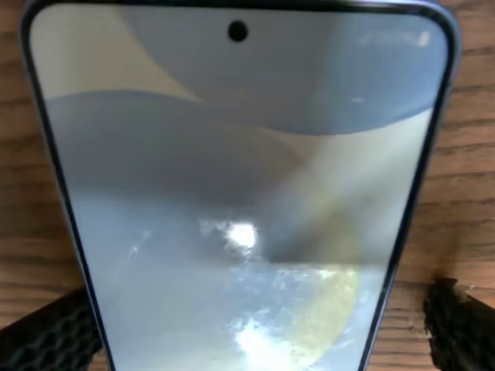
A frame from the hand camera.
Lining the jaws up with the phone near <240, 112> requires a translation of 0.1 inches to the left and 2.3 inches up.
